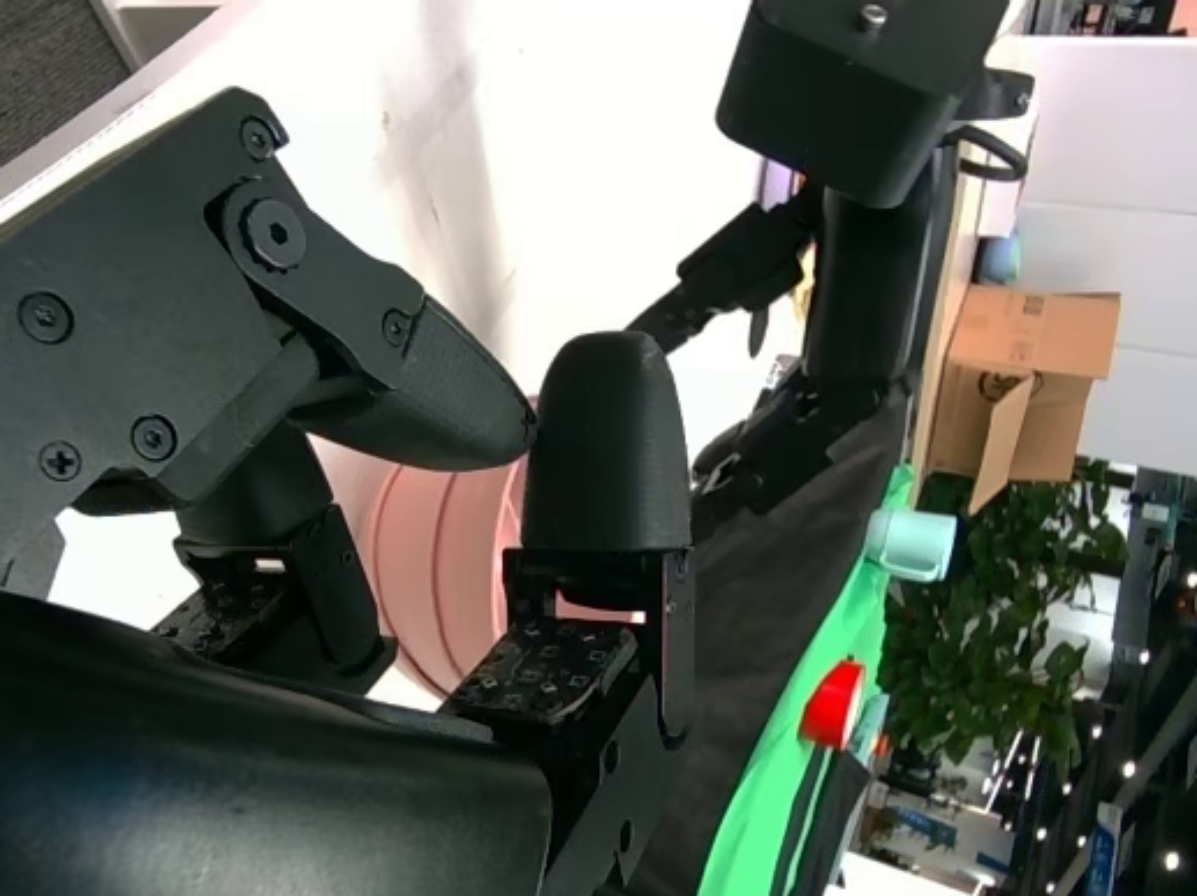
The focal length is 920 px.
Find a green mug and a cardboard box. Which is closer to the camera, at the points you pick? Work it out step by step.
Green mug: pixel (913, 542), depth ≈ 106.6 cm
Cardboard box: pixel (1024, 357), depth ≈ 194.4 cm
Comparison: 106.6 < 194.4
Closer: green mug
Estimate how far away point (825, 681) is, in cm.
100.0
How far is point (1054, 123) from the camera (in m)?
1.801
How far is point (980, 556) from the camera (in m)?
3.659
